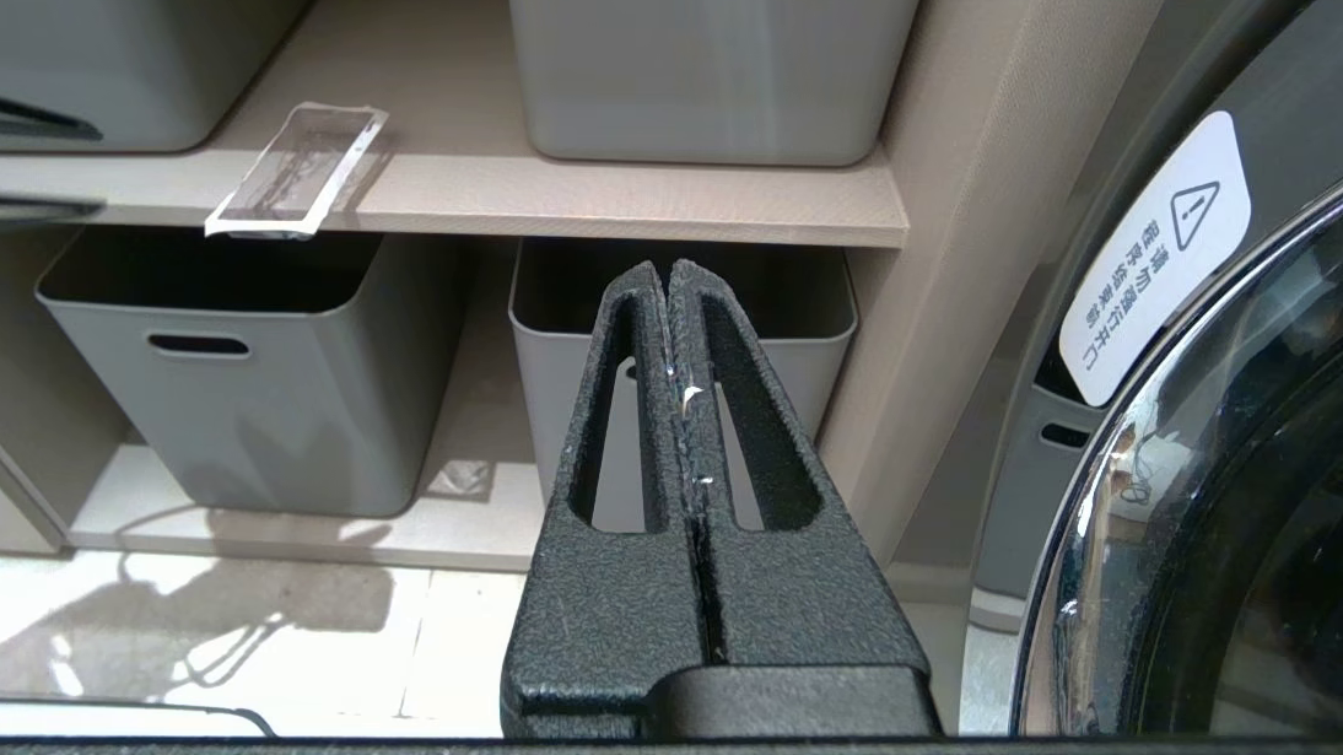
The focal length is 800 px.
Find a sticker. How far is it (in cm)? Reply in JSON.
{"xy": [1177, 237], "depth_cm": 22.8}
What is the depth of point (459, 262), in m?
0.89
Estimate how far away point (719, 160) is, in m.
0.50
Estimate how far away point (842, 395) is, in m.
0.59
